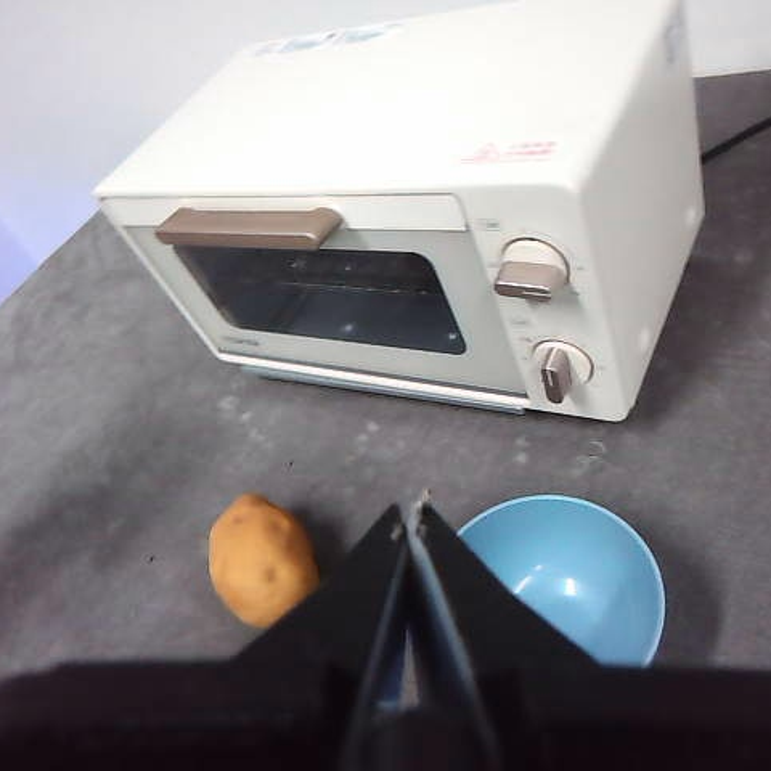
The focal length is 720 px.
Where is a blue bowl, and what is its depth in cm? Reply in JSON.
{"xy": [571, 574], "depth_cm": 41.1}
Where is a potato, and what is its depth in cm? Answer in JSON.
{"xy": [262, 558], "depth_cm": 43.5}
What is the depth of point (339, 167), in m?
0.41
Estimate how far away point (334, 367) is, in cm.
56.2
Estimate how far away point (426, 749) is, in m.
0.07
